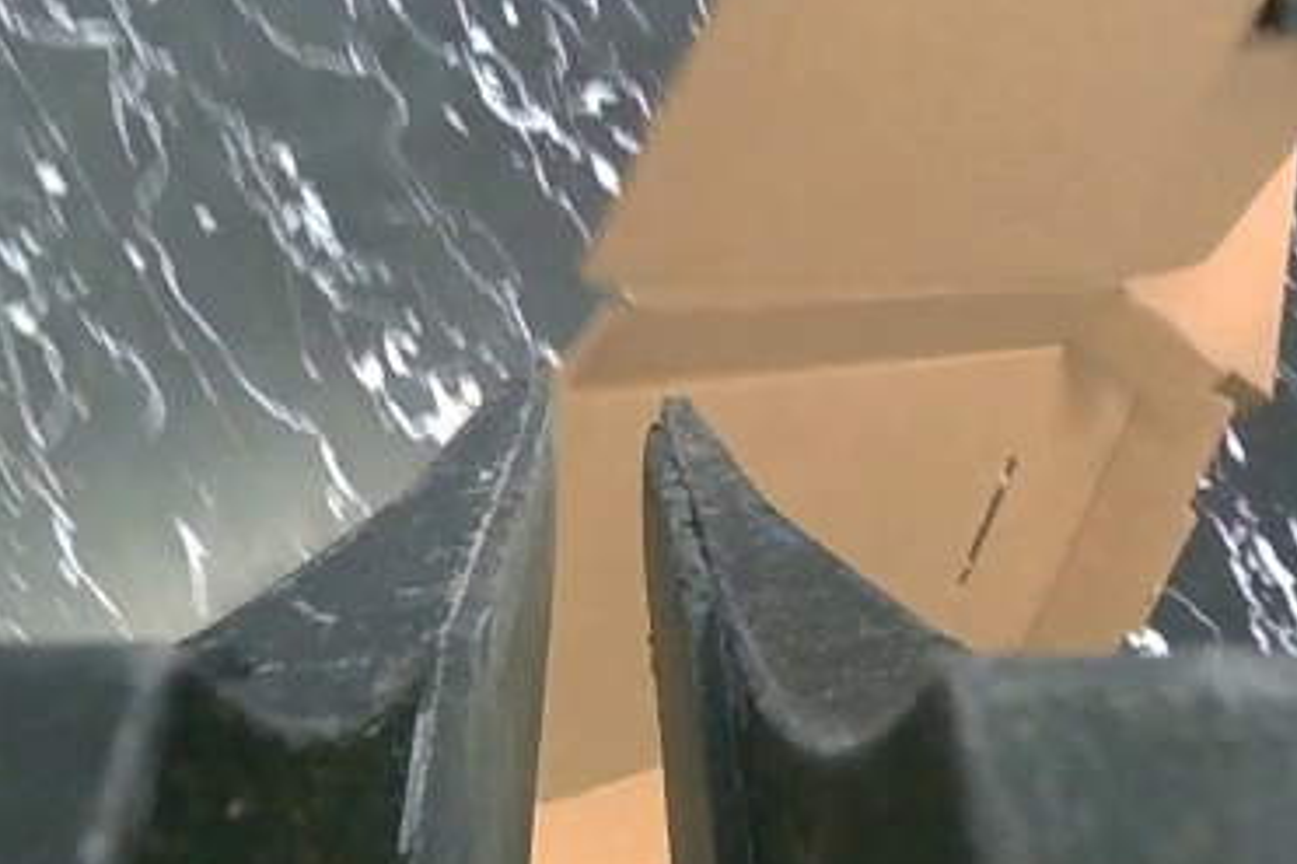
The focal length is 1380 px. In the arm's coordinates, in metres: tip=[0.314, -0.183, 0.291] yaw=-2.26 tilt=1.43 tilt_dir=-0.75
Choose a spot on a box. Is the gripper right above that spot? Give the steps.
Box: at (942, 236)
Going straight down, the gripper lands at: (175, 808)
Gap right in the picture ≈ 0.130 m
Gap up in the picture ≈ 0.111 m
Picture right, in the arm's axes = (cos(yaw), sin(yaw)) = (cos(-2.26), sin(-2.26)) = (-0.636, -0.772)
Picture up, in the arm's axes = (-sin(yaw), cos(yaw)) = (0.772, -0.636)
Move = gap right × picture right + gap up × picture up = 0.130 × (-0.636, -0.772) + 0.111 × (0.772, -0.636) = (0.003, -0.171) m
Goal = tip + move = (0.314, -0.183) + (0.003, -0.171) = (0.317, -0.354) m
Length of the move = √(0.003² + (-0.171)²) = 0.171 m
Lined up (within 0.02 m)? 0.171 ≥ 0.02, so no
